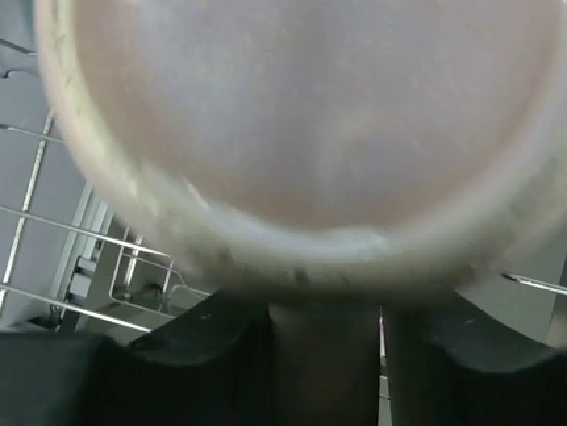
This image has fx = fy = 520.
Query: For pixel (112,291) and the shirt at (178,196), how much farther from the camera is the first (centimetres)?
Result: not found
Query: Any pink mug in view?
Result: yes
